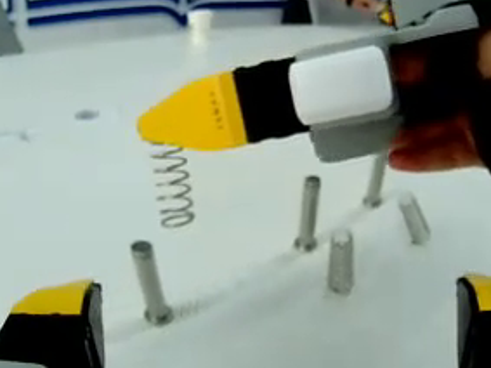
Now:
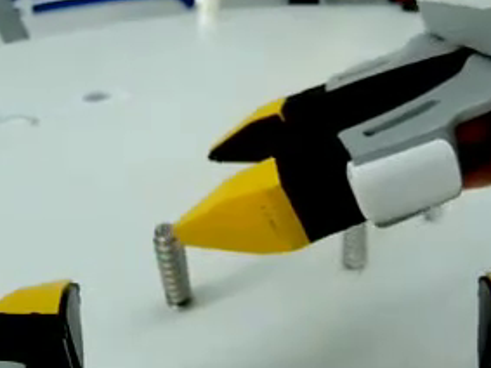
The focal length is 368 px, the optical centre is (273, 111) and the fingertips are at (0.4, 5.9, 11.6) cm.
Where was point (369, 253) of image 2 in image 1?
[355, 276]
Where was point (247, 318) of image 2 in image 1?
[226, 334]
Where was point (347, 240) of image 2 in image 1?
[334, 264]
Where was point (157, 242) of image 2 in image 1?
[135, 258]
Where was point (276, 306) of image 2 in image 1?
[257, 321]
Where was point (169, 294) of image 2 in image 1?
[148, 309]
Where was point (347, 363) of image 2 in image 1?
out of view
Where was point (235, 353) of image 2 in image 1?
[213, 367]
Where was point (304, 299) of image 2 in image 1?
[286, 318]
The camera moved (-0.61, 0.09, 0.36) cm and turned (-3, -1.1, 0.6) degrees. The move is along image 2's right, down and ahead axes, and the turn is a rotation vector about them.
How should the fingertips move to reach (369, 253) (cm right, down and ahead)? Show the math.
Match in image 1: (355, 276)
Lens distortion: too large to triangulate
Estimated depth ≈ 23.3 cm
Right of the camera ≈ 6.6 cm
Down from the camera ≈ 9.7 cm
From the fingertips = (right, down, depth) − fingertips = (6.6, 9.7, 23.3) − (0.4, 5.9, 11.6) = (6.2, 3.8, 11.7) cm
Between the fingers? no
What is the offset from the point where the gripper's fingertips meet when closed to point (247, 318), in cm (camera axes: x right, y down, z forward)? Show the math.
Match in image 1: (226, 334)
Lens distortion: too large to triangulate
Estimated depth ≈ 18.3 cm
Right of the camera ≈ -1.5 cm
Down from the camera ≈ 11.6 cm
From the fingertips = (right, down, depth) − fingertips = (-1.5, 11.6, 18.3) − (0.4, 5.9, 11.6) = (-1.9, 5.7, 6.7) cm
Between the fingers? no
